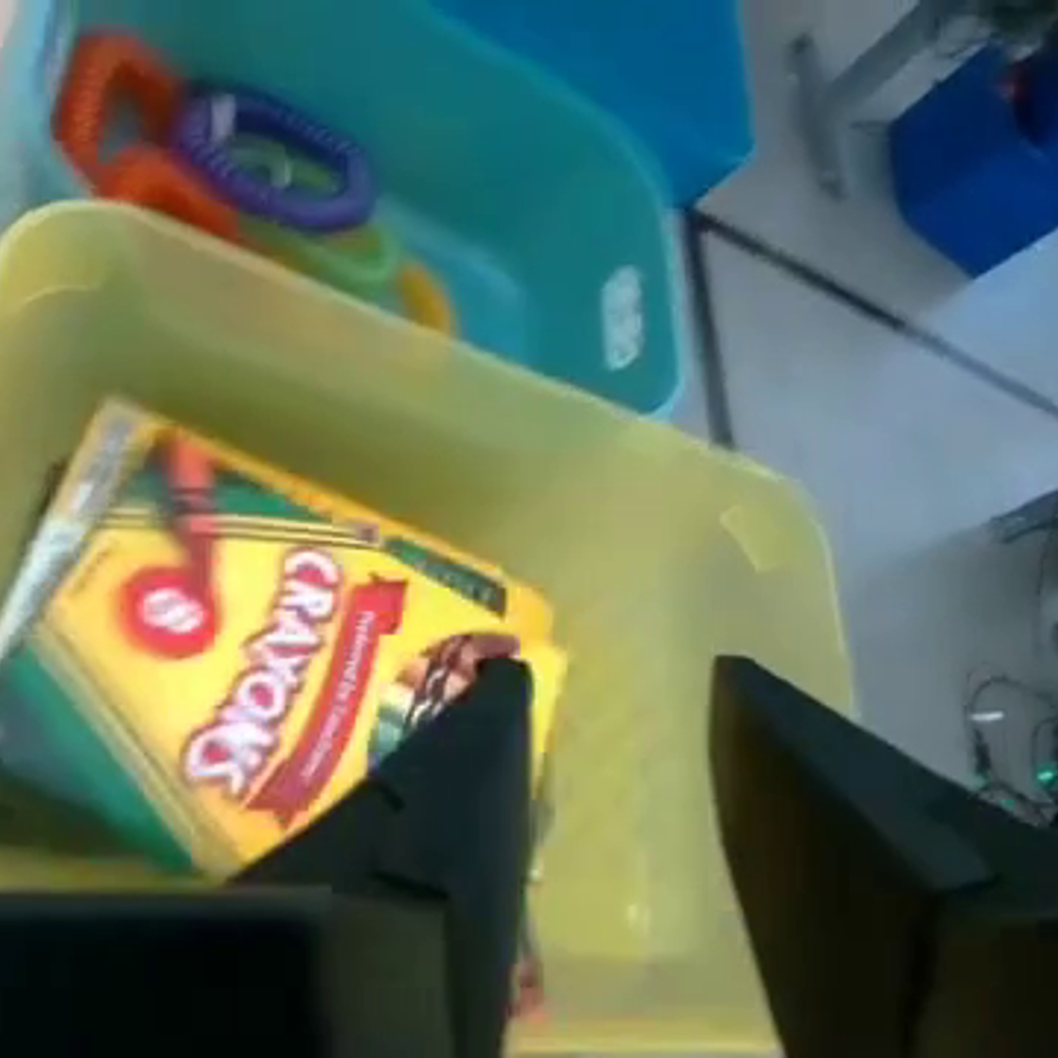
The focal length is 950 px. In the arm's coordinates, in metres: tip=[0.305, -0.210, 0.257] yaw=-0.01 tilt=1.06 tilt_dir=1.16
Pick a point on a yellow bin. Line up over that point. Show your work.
Yellow bin: at (756, 559)
Going straight down, the gripper lands at: (72, 965)
Offset right in the image ≈ 0.104 m
Offset up in the image ≈ 0.085 m
Image right, in the arm's axes = (cos(yaw), sin(yaw)) = (cos(-0.01), sin(-0.01)) = (1.000, -0.010)
Image up, in the arm's axes = (-sin(yaw), cos(yaw)) = (0.010, 1.000)
Move = offset right × image right + offset up × image up = 0.104 × (1.000, -0.010) + 0.085 × (0.010, 1.000) = (0.105, 0.084) m
Goal = tip + move = (0.305, -0.210) + (0.105, 0.084) = (0.410, -0.126) m
Length of the move = √(0.105² + 0.084²) = 0.134 m
Lined up to begin with (within 0.02 m)? 0.134 ≥ 0.02, so no
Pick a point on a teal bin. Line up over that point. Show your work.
Teal bin: at (580, 204)
Going straight down, the gripper lands at: (72, 965)
Offset right in the image ≈ 0.053 m
Offset up in the image ≈ 0.193 m
Image right, in the arm's axes = (cos(yaw), sin(yaw)) = (cos(-0.01), sin(-0.01)) = (1.000, -0.010)
Image up, in the arm's axes = (-sin(yaw), cos(yaw)) = (0.010, 1.000)
Move = offset right × image right + offset up × image up = 0.053 × (1.000, -0.010) + 0.193 × (0.010, 1.000) = (0.055, 0.192) m
Goal = tip + move = (0.305, -0.210) + (0.055, 0.192) = (0.360, -0.018) m
Length of the move = √(0.055² + 0.192²) = 0.200 m
Lined up to begin with (within 0.02 m)? 0.200 ≥ 0.02, so no
